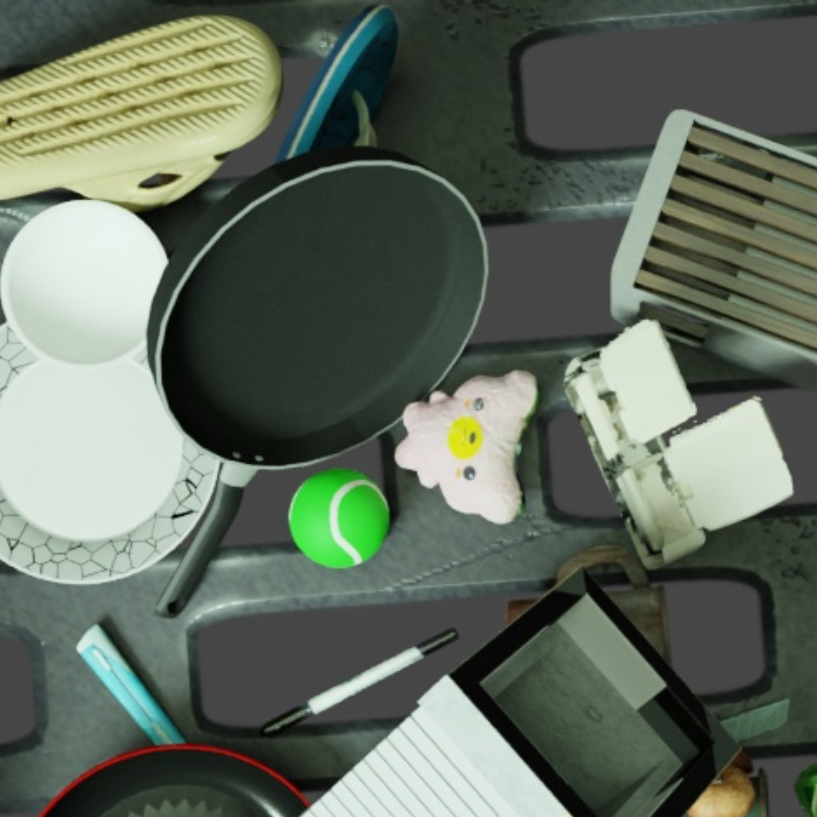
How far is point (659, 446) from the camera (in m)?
0.968
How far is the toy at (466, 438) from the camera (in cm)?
106.1
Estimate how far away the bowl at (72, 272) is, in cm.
104.8
